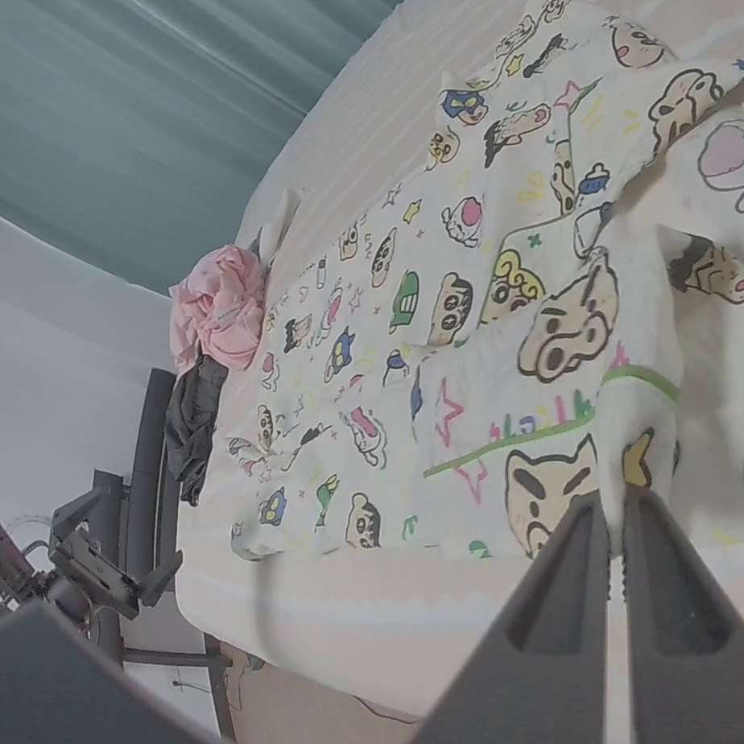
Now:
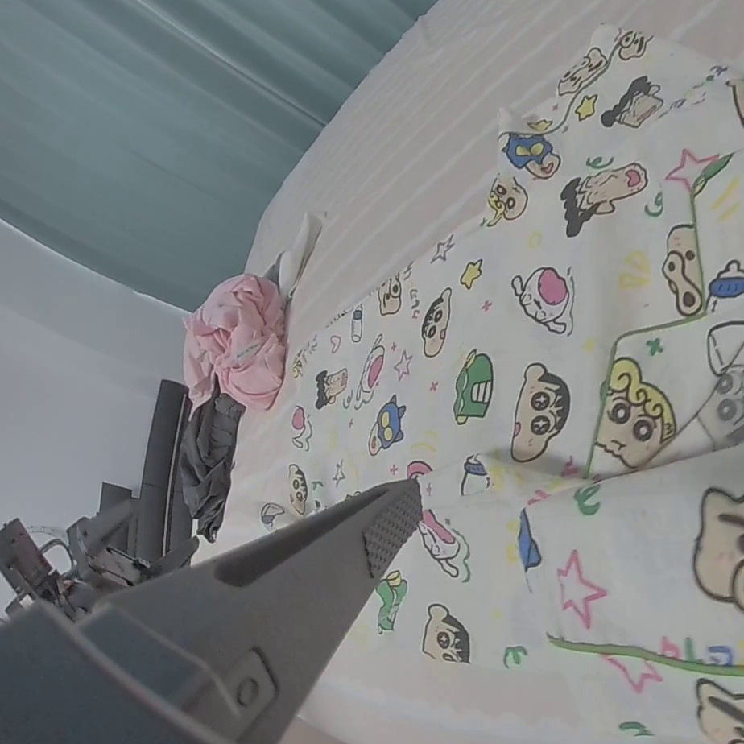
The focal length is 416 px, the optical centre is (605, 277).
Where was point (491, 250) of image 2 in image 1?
[429, 189]
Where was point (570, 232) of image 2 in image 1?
[487, 164]
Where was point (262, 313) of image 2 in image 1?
[243, 280]
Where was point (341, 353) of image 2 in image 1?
[307, 301]
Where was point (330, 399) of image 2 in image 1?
[297, 343]
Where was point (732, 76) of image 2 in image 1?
[619, 21]
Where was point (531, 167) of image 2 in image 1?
[462, 115]
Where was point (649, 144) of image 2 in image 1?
[546, 82]
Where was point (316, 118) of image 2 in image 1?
[300, 109]
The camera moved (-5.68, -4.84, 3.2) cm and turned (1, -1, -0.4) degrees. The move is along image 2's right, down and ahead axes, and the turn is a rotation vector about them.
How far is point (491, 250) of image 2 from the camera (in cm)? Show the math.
In image 1: (429, 189)
Lens distortion: too large to triangulate
Depth by eye ≈ 29.9 cm
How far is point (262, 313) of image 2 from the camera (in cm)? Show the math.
In image 1: (243, 280)
Lens distortion: too large to triangulate
Depth by eye ≈ 56.6 cm
